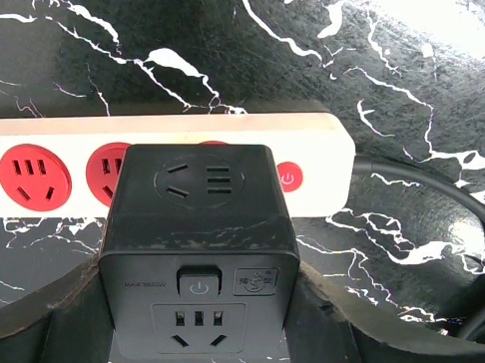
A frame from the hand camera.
the black cube-shaped plastic plug adapter at (200, 256) physical width:
5.7 cm
